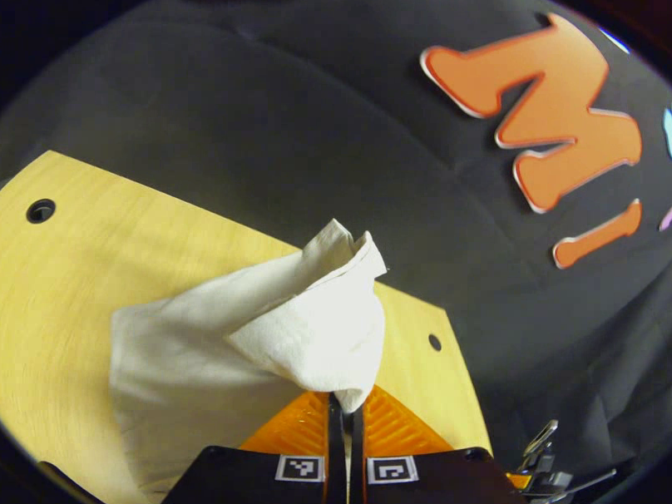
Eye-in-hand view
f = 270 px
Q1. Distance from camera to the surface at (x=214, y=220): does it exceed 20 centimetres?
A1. yes

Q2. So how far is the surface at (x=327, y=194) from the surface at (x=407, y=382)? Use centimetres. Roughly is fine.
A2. 41

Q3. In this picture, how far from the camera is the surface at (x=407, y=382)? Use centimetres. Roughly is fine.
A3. 43

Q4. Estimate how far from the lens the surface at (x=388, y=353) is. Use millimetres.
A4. 466

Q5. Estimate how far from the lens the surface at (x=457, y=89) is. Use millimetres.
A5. 238

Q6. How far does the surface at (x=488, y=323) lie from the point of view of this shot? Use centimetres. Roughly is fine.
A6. 71

